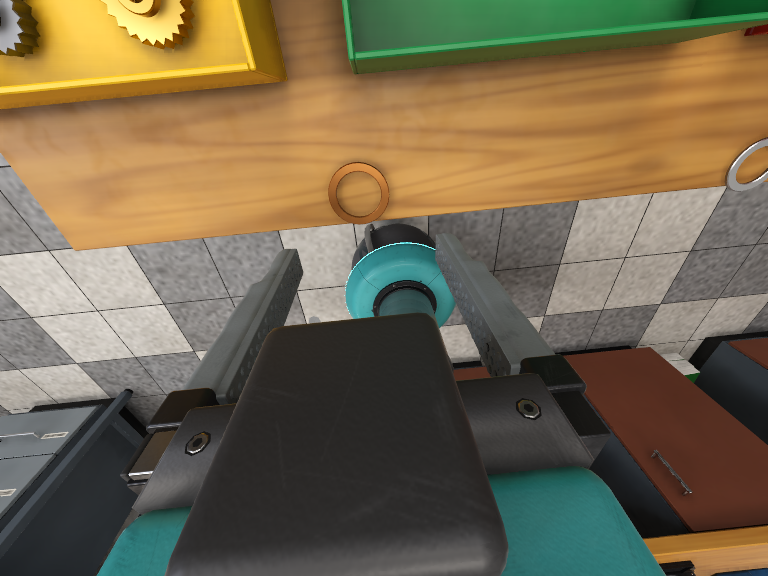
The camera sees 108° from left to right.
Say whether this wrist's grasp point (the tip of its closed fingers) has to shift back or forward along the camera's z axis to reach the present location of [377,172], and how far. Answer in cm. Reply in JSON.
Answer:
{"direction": "forward", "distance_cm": 13.1}

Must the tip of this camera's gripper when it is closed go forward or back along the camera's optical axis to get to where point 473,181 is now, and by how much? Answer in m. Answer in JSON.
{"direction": "forward", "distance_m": 0.146}

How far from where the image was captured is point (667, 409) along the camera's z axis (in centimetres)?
118.7

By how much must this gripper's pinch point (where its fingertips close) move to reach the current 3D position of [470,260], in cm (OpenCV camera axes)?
(5.0, 0.8, -3.6)

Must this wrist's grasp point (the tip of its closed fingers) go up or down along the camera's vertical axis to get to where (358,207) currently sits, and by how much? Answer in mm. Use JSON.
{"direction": "up", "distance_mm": 72}

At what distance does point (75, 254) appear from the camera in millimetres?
1107

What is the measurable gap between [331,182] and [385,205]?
0.06 meters

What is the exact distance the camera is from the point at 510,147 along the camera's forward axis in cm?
29.6

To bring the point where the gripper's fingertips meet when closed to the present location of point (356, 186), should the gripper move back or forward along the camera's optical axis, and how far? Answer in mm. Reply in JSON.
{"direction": "forward", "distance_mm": 141}

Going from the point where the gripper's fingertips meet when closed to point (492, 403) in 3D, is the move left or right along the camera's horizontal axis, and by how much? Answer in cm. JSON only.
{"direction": "right", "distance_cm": 3.2}

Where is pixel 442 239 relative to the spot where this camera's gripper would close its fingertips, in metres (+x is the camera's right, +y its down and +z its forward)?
(0.042, -0.007, -0.012)

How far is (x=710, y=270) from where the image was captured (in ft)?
4.37

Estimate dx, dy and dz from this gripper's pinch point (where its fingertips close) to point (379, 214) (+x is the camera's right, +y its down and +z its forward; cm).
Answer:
(0.4, -6.5, 15.6)

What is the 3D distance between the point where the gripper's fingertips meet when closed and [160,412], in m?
0.12

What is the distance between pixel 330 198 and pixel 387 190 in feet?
0.21

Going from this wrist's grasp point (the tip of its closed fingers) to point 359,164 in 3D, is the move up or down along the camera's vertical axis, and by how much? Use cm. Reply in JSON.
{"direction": "up", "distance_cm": 10.9}

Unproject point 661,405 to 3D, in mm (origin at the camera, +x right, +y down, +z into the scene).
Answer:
(1201, 508, 1204)

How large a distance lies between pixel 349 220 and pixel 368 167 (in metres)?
0.06

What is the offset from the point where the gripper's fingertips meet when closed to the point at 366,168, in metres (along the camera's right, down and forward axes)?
(-0.009, -0.106, 0.128)

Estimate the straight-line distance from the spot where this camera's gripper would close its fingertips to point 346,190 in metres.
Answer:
0.17
